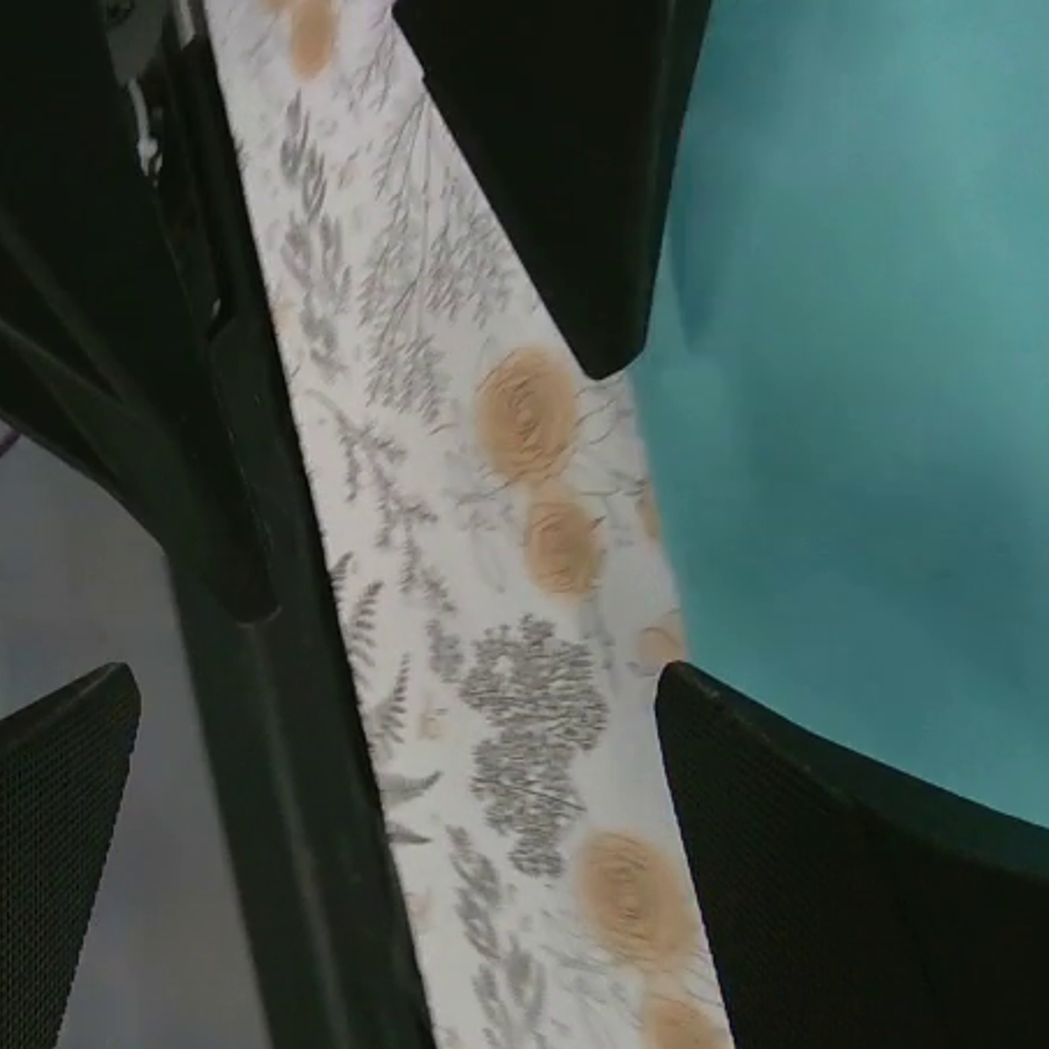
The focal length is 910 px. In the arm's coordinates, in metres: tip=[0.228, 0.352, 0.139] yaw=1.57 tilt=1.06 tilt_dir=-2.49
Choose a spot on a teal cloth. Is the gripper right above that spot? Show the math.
Teal cloth: at (890, 371)
Spot straight below the gripper: (724, 614)
Gap right in the picture ≈ 0.038 m
Gap up in the picture ≈ 0.055 m
Picture right, in the arm's axes = (cos(yaw), sin(yaw)) = (cos(1.57), sin(1.57)) = (0.001, 1.000)
Picture up, in the arm's axes = (-sin(yaw), cos(yaw)) = (-1.000, 0.001)
Move = gap right × picture right + gap up × picture up = 0.038 × (0.001, 1.000) + 0.055 × (-1.000, 0.001) = (-0.055, 0.038) m
Goal = tip + move = (0.228, 0.352) + (-0.055, 0.038) = (0.173, 0.390) m
Distance to move = √((-0.055)² + 0.038²) = 0.067 m
Lined up (within 0.02 m)? 0.067 ≥ 0.02, so no
